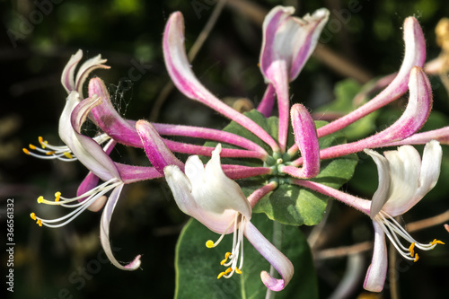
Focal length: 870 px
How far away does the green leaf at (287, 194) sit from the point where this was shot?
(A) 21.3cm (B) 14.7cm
(B)
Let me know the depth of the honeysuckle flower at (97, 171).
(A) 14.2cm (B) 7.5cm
(A)
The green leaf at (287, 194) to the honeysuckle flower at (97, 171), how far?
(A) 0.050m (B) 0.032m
(B)
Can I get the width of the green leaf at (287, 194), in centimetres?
2.2cm.
